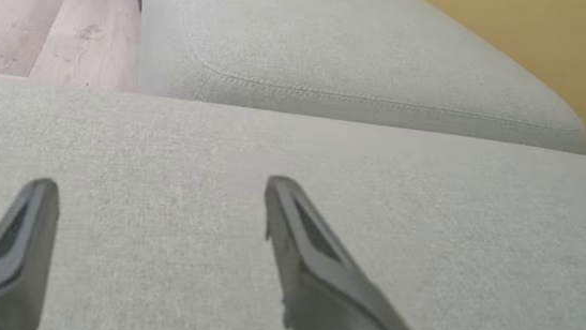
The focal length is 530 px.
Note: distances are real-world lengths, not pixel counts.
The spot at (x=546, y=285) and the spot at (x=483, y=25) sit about eighty-five centimetres from each other.
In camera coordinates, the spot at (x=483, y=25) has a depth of one hundred seven centimetres.
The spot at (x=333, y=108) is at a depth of sixty-two centimetres.
